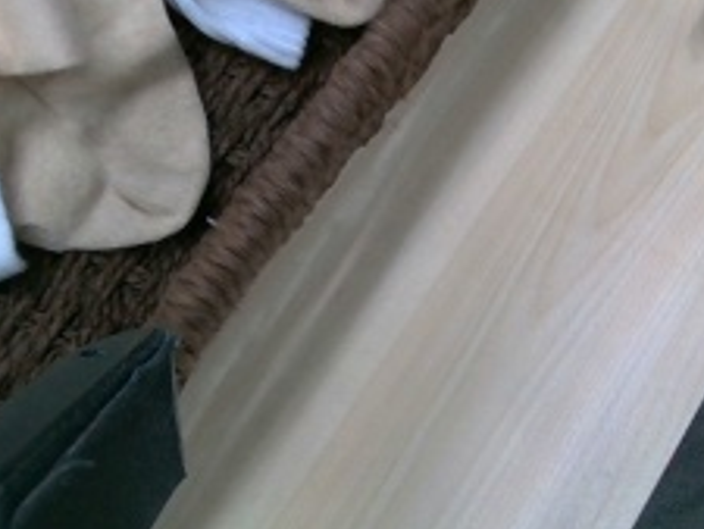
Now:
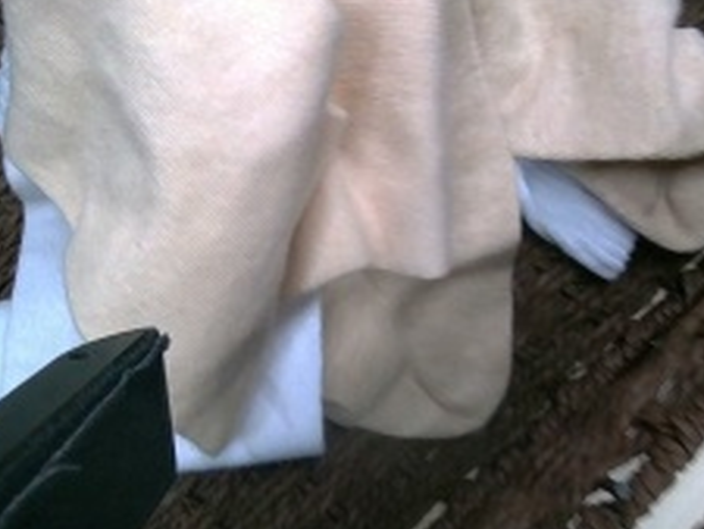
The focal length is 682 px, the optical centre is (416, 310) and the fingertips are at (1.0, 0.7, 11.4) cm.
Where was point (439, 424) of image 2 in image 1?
[145, 228]
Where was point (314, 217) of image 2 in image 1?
out of view
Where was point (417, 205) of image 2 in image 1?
out of view
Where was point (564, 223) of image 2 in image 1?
[235, 21]
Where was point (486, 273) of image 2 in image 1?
[166, 83]
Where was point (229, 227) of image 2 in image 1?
out of view
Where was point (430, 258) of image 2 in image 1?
[50, 46]
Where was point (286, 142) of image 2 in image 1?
out of view
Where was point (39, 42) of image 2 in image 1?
out of view
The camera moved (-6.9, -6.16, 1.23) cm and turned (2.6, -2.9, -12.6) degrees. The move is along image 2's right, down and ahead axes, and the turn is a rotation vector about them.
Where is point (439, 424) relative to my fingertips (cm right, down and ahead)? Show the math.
Same point in image 1: (145, 228)
Lens distortion: small
Corrected for the turn = (145, 228) rotated by (-2.6, 2.9, 12.6) degrees = (206, 208)
Shift in x = 206 - 439 = -233 px
Pixels from centre = 206 - 416 = -210 px
Depth = (focal length * move right - pixels from centre * move ahead) / shift = (682 * (-6.9) - (-210) * 1.23) / (-233) = (-4705.8 - (-258.3)) / (-233) = -4447.5 / (-233) = 19.1 cm
Right of the camera = (x - centre x) * depth / focal length = (439 - 416) * 19.1 / 682 = 0.6 cm
Down from the camera = (y - centre y) * depth / focal length = (424 - 310) * 19.1 / 682 = 3.2 cm
From the fingertips = (right, down, depth) - fingertips = (0.6, 3.2, 19.1) - (1.0, 0.7, 11.4) = (-0.4, 2.5, 7.7) cm
Would closing now pinch that exact spot? no
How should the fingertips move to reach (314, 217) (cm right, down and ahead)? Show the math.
Same point in image 1: out of view, so can't triangulate
Estimated depth: about 15.1 cm
Right of the camera = (x - centre x) * depth / focal length = (314 - 416) * 15.1 / 682 = -2.3 cm
Down from the camera = (y - centre y) * depth / focal length = (217 - 310) * 15.1 / 682 = -2.1 cm
From the fingertips = (right, down, depth) - fingertips = (-2.3, -2.1, 15.1) - (1.0, 0.7, 11.4) = (-3.3, -2.8, 3.7) cm
Would closing now pinch that exact spot? no
